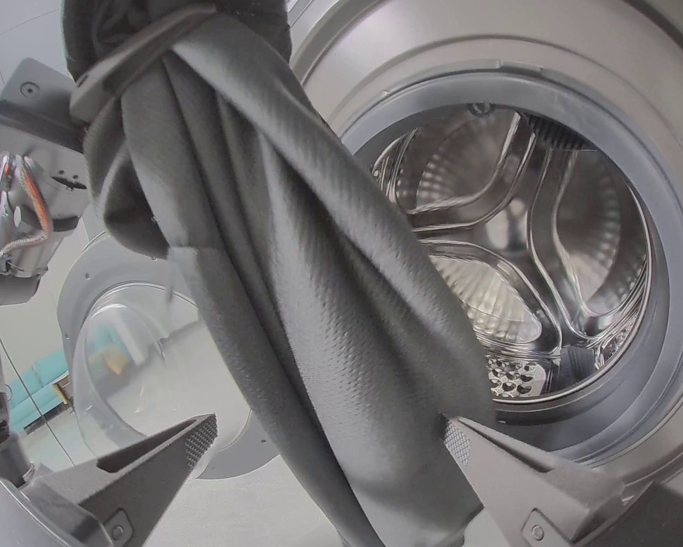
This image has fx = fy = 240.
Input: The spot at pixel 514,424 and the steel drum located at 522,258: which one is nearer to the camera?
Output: spot at pixel 514,424
